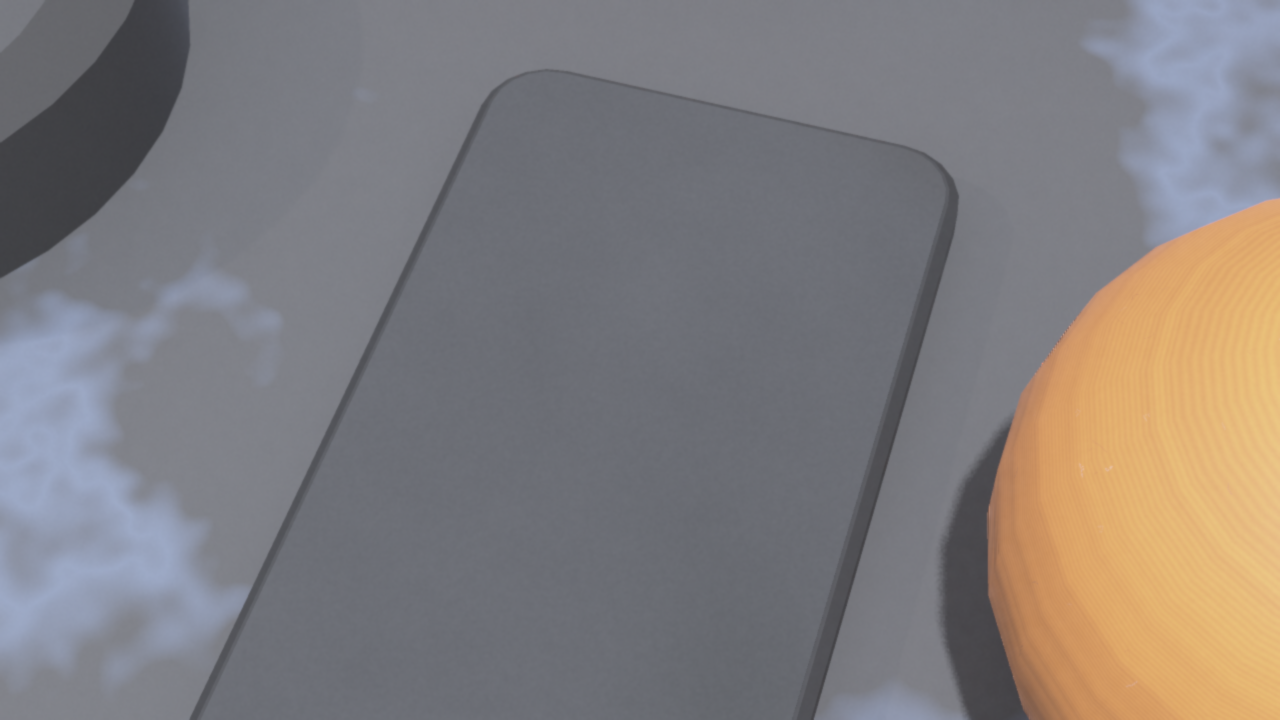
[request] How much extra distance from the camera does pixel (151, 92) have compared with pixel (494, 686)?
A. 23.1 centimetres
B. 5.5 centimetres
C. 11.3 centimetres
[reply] B
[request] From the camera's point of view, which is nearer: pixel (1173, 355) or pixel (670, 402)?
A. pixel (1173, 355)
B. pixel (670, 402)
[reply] A
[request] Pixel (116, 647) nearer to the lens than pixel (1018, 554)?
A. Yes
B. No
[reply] B
